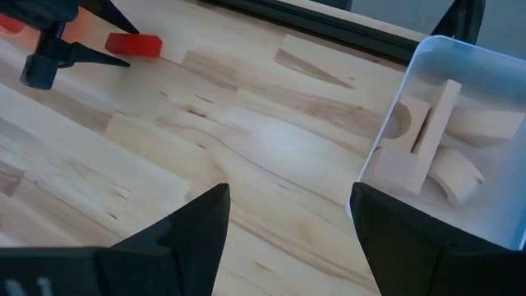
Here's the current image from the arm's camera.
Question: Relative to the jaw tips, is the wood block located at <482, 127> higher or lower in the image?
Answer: Higher.

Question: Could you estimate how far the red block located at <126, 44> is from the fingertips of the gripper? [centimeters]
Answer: 36.4cm.

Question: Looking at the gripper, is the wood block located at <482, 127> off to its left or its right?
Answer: Right.

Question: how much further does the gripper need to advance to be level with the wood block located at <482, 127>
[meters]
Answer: 0.150m.

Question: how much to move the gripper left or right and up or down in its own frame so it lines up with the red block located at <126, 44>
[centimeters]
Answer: Left by 20.3cm and up by 6.3cm.

